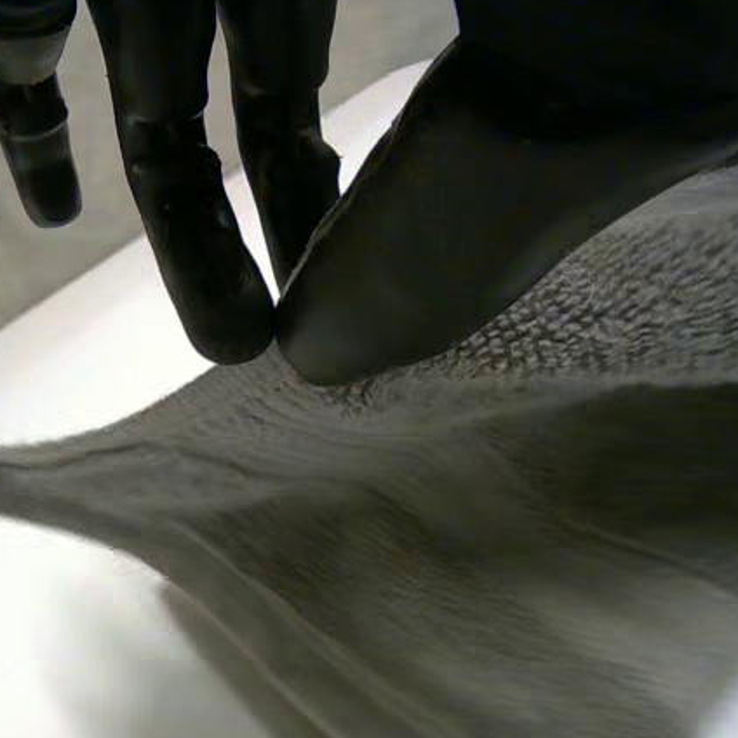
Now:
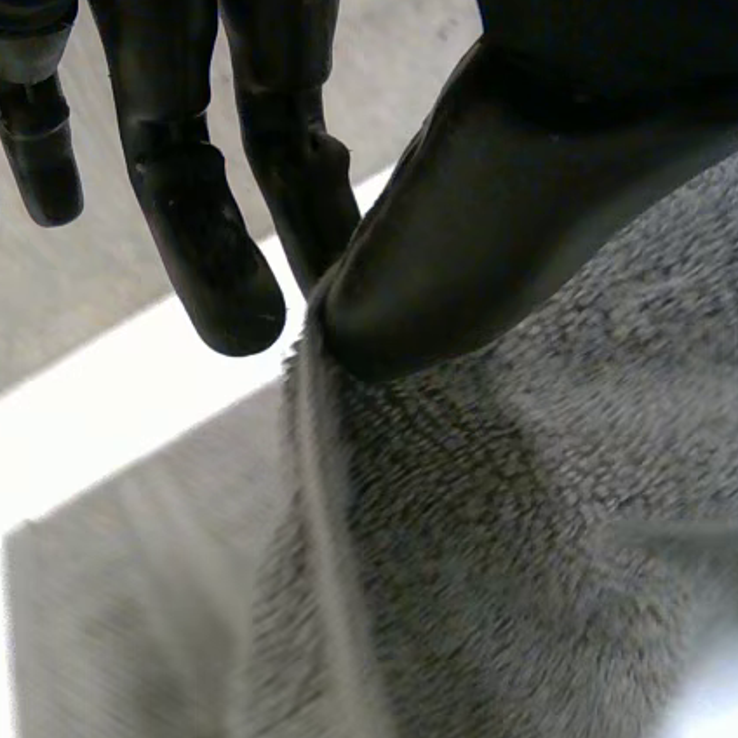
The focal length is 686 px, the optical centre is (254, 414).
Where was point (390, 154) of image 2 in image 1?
hidden
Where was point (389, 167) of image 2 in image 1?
hidden
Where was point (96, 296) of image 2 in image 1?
out of view
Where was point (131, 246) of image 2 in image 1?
out of view
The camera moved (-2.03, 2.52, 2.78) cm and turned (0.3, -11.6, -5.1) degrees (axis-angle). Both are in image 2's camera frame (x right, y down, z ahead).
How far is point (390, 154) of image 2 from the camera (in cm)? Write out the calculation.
Match in image 1: hidden, so can't triangulate
Depth: about 81.3 cm
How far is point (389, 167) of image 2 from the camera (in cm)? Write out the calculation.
Match in image 1: hidden, so can't triangulate
Depth: about 81.5 cm
